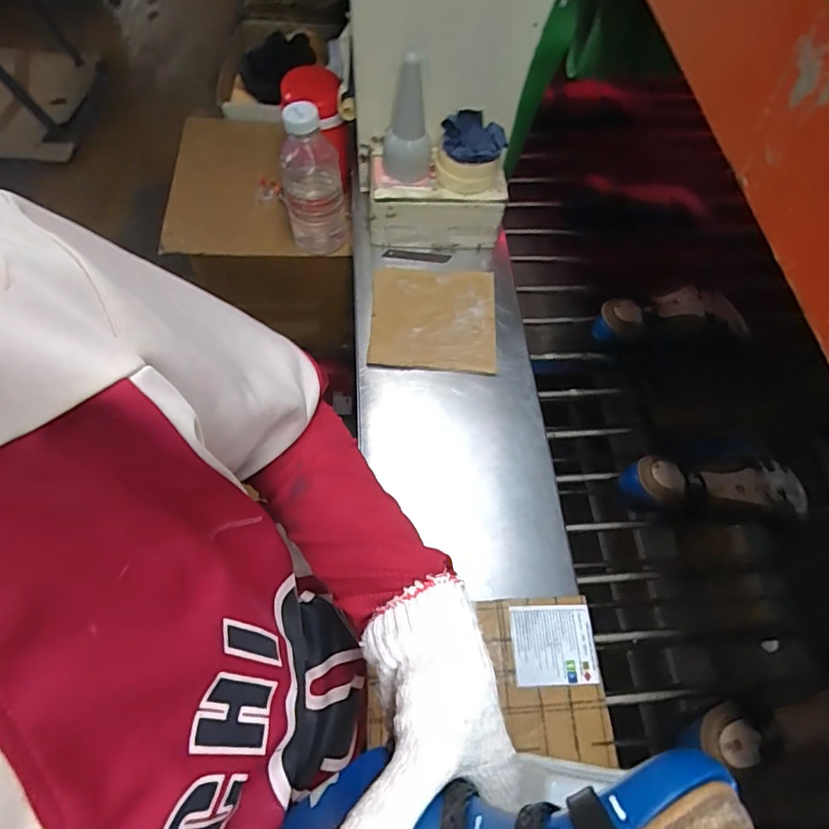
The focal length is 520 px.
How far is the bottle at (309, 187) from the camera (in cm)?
80.3
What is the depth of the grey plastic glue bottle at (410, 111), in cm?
68.9
